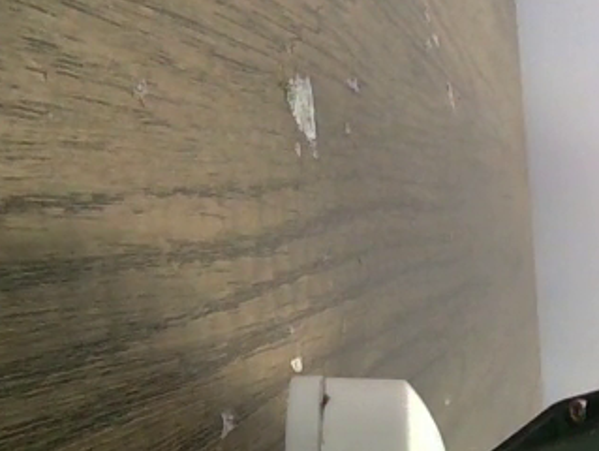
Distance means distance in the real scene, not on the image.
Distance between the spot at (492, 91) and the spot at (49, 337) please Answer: About 471 mm
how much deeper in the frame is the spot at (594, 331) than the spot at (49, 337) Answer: About 657 mm
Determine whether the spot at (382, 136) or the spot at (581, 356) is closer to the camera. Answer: The spot at (382, 136)
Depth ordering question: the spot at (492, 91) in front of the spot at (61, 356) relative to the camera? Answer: No
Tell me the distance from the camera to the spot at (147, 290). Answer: About 110 mm
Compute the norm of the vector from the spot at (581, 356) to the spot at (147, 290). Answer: About 729 mm
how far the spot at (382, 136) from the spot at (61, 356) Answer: About 162 mm
